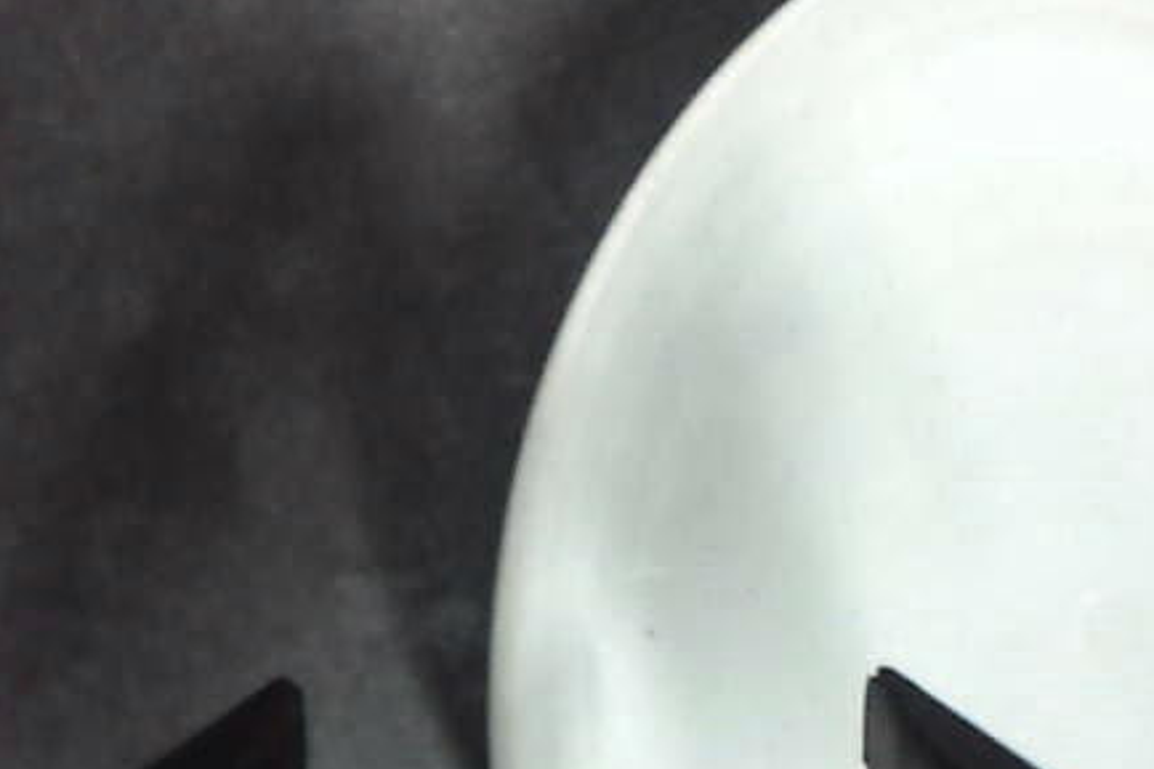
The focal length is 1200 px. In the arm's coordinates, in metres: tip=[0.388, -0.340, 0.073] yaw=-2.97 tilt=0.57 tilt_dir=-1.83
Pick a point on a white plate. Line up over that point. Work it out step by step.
White plate: at (985, 365)
Where the gripper would land: (553, 696)
Gap right in the image ≈ 0.069 m
Gap up in the image ≈ 0.046 m
Image right, in the arm's axes = (cos(yaw), sin(yaw)) = (cos(-2.97), sin(-2.97)) = (-0.985, -0.171)
Image up, in the arm's axes = (-sin(yaw), cos(yaw)) = (0.171, -0.985)
Move = gap right · image right + gap up · image up = 0.069 · (-0.985, -0.171) + 0.046 · (0.171, -0.985) = (-0.060, -0.057) m
Target = tip + move = (0.388, -0.340) + (-0.060, -0.057) = (0.328, -0.397) m
Length of the move = √((-0.060)² + (-0.057)²) = 0.083 m
Lined up to begin with (within 0.02 m)? 0.083 ≥ 0.02, so no
